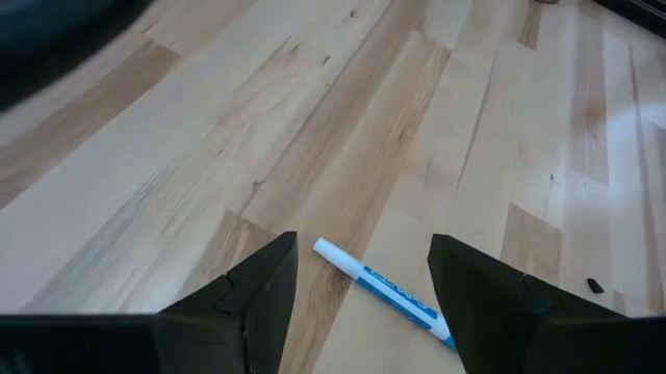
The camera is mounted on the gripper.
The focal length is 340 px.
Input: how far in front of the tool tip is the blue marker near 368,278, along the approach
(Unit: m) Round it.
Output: About 0.06 metres along the axis.
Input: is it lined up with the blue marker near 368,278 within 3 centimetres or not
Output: No
